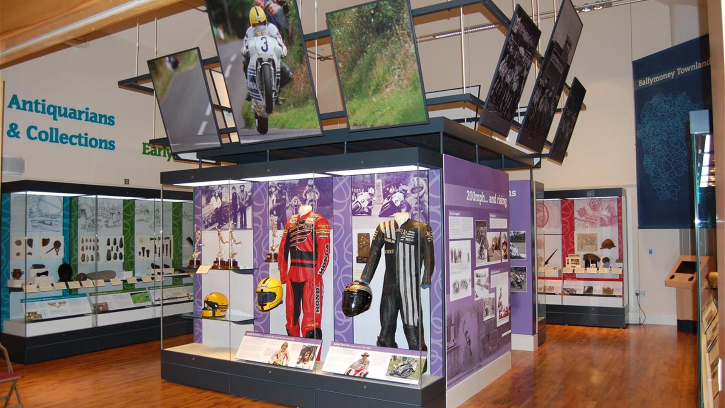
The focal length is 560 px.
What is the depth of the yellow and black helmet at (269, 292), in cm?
621.1
